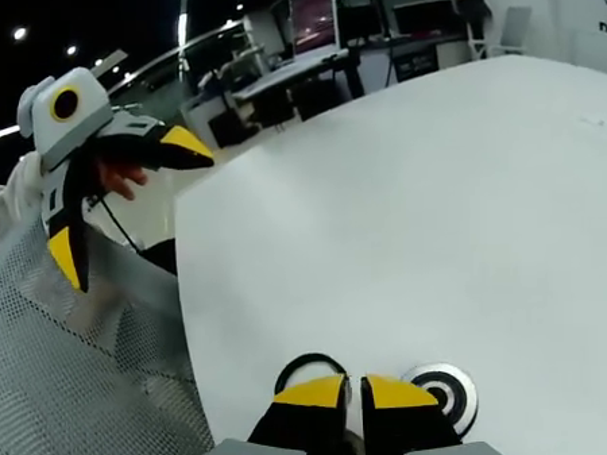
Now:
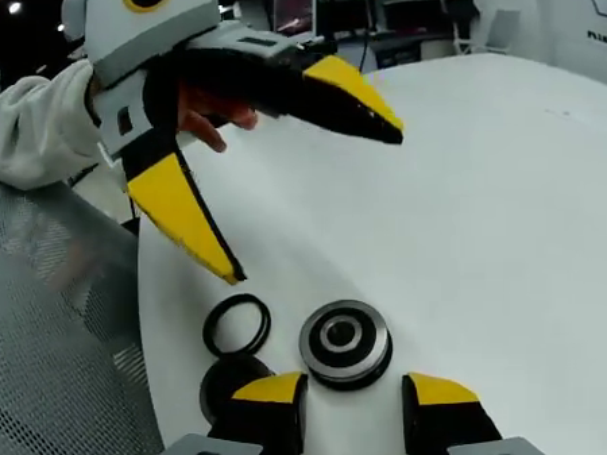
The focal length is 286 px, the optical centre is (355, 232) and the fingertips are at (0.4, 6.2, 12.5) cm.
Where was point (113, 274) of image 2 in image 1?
[140, 305]
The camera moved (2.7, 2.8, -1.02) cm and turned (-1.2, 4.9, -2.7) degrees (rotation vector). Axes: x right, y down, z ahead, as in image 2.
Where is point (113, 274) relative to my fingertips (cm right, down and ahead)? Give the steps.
Same point in image 1: (140, 305)
Lens distortion: too large to triangulate
Depth by eye: about 20.2 cm
Right of the camera: about -23.5 cm
Down from the camera: about 4.1 cm
Offset = (right, down, depth) - fingertips = (-23.5, 4.1, 20.2) - (0.4, 6.2, 12.5) = (-23.9, -2.1, 7.7) cm
If I closed now, would that point be between the fingertips? no
